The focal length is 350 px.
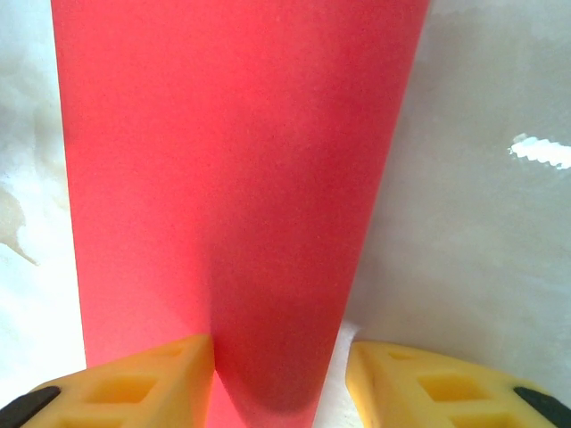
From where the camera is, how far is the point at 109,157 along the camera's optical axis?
0.297ft

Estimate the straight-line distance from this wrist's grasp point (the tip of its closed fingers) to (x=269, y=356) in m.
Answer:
0.005

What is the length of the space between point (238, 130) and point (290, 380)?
6.6 centimetres

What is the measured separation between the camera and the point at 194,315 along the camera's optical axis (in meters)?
0.097

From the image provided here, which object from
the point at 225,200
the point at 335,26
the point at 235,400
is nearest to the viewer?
the point at 335,26

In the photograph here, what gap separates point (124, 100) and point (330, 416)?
0.098 metres

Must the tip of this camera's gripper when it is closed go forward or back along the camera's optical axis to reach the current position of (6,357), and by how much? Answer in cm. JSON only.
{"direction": "forward", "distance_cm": 5.3}

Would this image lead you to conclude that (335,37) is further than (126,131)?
No

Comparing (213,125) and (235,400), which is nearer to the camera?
(213,125)

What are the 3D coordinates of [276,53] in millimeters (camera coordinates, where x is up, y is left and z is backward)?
(32, 2, -67)

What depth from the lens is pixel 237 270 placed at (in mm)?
87

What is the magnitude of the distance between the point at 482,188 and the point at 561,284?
0.024m

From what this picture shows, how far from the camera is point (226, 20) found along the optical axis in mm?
69

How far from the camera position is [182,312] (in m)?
0.099

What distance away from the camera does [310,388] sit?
9.4cm

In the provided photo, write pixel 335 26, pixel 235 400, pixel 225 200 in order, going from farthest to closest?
pixel 235 400, pixel 225 200, pixel 335 26

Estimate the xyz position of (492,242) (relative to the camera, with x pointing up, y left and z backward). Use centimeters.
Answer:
(-0.5, -3.9, -6.6)

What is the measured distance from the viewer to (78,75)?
0.085 meters

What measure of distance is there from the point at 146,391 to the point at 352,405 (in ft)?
0.172

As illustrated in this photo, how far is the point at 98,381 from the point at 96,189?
51 millimetres

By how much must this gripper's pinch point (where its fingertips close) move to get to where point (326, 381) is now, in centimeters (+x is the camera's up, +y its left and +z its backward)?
(-0.8, -1.0, 0.1)

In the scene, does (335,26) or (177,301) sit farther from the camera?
(177,301)

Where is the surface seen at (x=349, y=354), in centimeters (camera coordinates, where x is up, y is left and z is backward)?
(-3.4, -1.6, -8.6)

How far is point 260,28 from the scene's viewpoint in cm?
6.7

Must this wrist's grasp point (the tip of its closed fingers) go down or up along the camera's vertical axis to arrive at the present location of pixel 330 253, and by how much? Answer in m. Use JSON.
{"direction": "up", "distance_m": 0.027}

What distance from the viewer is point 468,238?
68 millimetres
